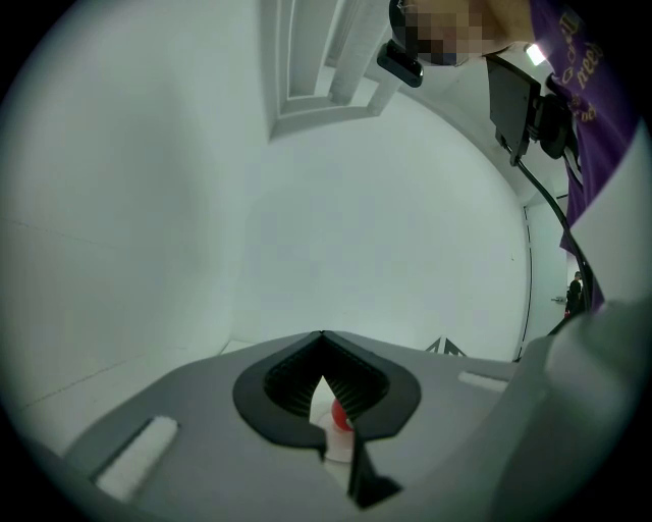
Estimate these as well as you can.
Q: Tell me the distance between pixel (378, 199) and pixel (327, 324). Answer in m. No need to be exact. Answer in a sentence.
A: They're about 0.56 m apart.
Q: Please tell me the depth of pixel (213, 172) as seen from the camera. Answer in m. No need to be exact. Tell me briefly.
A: Looks like 0.27 m.
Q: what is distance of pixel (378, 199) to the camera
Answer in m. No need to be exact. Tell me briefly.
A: Roughly 0.63 m.
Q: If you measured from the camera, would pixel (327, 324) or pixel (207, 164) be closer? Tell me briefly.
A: Closer: pixel (207, 164)
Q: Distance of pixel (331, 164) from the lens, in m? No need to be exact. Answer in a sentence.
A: Its depth is about 0.60 m.
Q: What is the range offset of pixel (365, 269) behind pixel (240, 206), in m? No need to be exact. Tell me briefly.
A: 0.13 m.
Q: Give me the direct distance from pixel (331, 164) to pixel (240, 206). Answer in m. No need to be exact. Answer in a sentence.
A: They're about 0.41 m apart.
